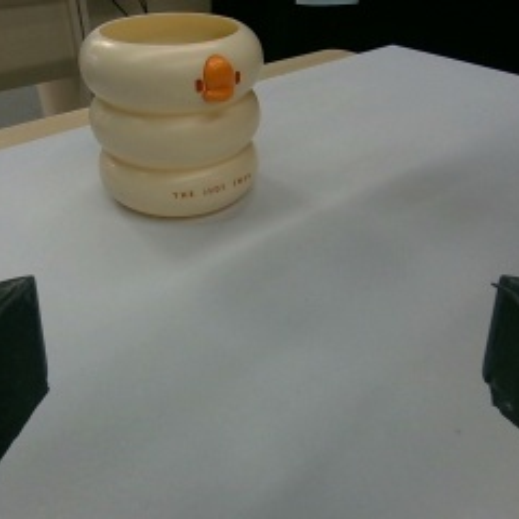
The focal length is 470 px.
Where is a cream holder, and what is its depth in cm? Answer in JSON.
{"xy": [171, 65], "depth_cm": 23.2}
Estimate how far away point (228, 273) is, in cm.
25.1
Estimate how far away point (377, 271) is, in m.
0.254
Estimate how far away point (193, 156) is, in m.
0.262
